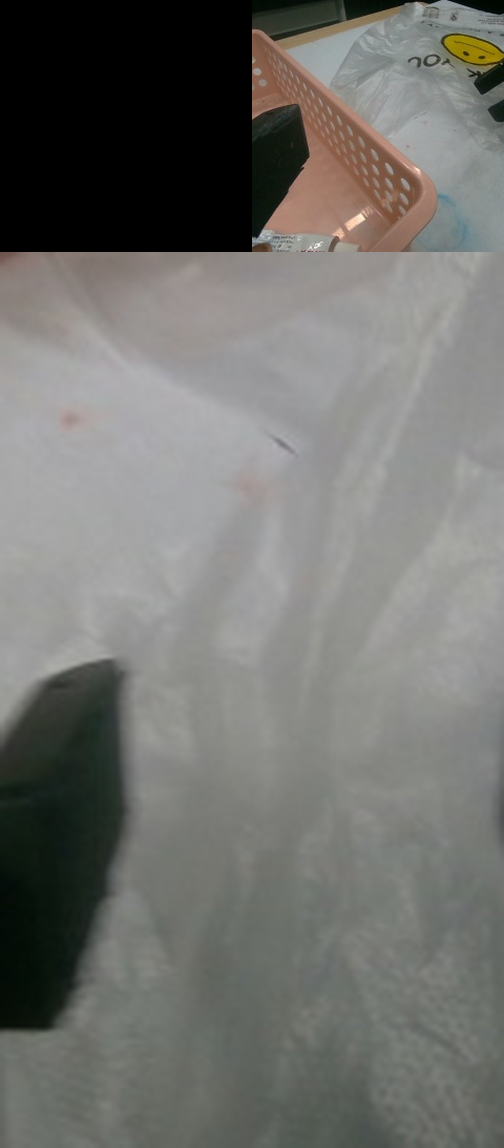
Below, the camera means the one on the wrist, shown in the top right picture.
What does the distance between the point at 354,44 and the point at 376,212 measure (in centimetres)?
32.4

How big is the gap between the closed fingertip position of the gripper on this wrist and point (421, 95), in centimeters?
20.8

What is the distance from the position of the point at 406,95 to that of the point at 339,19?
5.840ft

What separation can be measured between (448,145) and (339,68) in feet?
0.726

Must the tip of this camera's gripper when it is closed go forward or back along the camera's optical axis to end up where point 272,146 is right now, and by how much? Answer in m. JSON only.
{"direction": "back", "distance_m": 0.036}

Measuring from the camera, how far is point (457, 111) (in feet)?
0.917

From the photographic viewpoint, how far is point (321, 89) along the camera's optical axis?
0.186 metres

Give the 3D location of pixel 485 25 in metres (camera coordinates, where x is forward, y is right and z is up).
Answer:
(0.458, 0.229, 0.214)

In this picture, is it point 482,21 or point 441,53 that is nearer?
point 441,53

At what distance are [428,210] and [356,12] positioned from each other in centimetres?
201.4

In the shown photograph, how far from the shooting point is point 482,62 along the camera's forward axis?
1.190ft

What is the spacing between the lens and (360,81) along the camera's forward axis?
343mm

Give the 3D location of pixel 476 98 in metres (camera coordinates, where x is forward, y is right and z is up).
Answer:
(0.296, 0.134, 0.038)

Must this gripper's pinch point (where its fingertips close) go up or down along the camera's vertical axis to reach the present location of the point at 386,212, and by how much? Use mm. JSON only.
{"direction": "down", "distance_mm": 73}

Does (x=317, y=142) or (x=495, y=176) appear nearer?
(x=495, y=176)

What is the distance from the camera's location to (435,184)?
0.686 feet

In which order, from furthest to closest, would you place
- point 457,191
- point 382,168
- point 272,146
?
1. point 457,191
2. point 382,168
3. point 272,146

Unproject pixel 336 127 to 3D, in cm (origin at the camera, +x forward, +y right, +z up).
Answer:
(19.2, -3.3, -0.1)

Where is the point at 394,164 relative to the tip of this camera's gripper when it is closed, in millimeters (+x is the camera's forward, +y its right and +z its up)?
(29, -9, -27)

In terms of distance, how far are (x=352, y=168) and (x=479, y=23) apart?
0.437 metres

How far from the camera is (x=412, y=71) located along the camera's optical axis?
0.353 meters

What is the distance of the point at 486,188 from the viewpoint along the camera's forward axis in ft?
0.657

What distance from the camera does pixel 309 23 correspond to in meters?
1.772

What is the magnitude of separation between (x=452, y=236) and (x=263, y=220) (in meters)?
0.153

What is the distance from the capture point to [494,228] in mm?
174

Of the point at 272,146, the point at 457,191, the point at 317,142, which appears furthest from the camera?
the point at 317,142

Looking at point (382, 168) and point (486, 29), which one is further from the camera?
point (486, 29)
